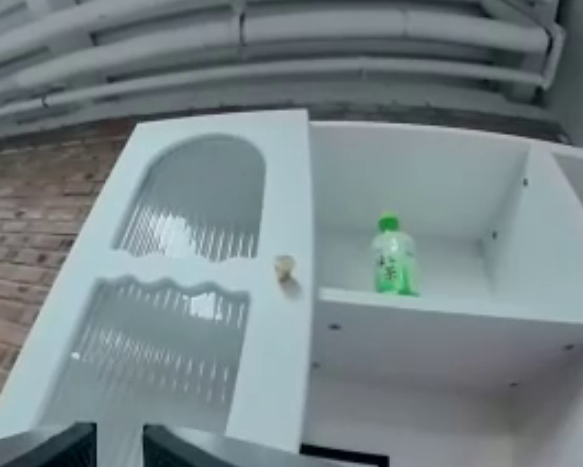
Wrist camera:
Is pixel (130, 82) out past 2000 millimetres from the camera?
nope
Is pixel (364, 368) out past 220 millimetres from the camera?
yep
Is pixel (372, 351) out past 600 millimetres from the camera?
nope
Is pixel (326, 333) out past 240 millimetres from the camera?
yep
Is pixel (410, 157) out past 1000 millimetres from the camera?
nope
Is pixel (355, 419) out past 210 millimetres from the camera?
yep
